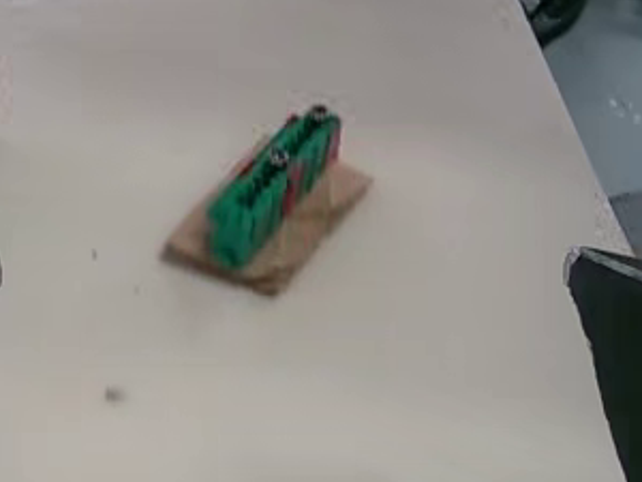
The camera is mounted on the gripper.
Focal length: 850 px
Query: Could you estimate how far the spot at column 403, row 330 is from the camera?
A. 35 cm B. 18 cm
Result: B
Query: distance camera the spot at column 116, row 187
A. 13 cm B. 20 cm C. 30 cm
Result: B
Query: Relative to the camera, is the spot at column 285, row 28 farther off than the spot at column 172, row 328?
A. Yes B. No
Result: A
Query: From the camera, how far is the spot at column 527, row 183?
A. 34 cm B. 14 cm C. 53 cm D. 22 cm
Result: D
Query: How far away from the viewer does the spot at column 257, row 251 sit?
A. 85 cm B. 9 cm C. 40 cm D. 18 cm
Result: D
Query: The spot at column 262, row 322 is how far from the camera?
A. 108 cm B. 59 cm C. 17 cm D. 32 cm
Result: C
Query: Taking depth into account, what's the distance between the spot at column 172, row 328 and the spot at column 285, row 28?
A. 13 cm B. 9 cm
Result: A
